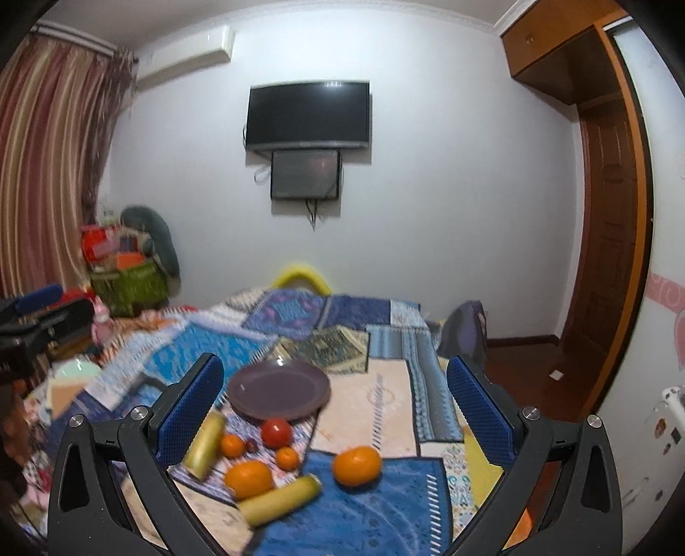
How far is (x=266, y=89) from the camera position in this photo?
125.0 centimetres

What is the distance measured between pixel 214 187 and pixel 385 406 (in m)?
1.600

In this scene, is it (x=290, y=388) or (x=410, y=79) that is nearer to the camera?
(x=290, y=388)

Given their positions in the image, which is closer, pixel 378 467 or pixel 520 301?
pixel 378 467

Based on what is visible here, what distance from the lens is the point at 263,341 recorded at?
0.653 metres

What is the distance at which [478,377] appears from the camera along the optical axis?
88 millimetres

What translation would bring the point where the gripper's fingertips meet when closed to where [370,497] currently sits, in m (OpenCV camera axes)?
(0.046, 0.242, 0.130)

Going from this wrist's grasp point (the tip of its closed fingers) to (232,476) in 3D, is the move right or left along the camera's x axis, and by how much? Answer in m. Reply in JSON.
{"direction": "left", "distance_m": 0.120}

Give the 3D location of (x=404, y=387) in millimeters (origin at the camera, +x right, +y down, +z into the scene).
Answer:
(138, 205, 482)

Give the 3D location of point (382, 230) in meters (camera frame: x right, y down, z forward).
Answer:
(0.277, -0.310, 1.516)

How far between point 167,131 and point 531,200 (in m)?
2.603

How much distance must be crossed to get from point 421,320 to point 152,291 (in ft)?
5.382

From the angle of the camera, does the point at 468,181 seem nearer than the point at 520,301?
Yes

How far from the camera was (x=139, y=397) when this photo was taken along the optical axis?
371mm

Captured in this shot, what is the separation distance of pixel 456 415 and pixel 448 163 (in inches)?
56.93

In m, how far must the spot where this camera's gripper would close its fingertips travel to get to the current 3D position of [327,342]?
0.537

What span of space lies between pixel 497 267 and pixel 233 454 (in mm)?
1771

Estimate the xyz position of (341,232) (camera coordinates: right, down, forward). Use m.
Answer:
(0.037, -0.303, 1.536)

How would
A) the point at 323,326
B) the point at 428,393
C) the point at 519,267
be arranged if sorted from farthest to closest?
the point at 519,267, the point at 323,326, the point at 428,393

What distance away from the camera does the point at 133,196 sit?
1.515m

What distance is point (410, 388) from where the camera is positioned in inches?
18.85

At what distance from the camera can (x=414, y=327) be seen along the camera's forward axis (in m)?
0.719

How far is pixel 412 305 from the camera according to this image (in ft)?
2.851

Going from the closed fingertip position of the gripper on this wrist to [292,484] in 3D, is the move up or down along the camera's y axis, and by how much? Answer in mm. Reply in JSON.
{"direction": "down", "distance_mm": 211}

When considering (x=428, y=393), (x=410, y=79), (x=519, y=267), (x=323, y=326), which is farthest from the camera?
(x=519, y=267)

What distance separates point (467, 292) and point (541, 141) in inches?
50.40

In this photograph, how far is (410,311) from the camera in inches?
30.70
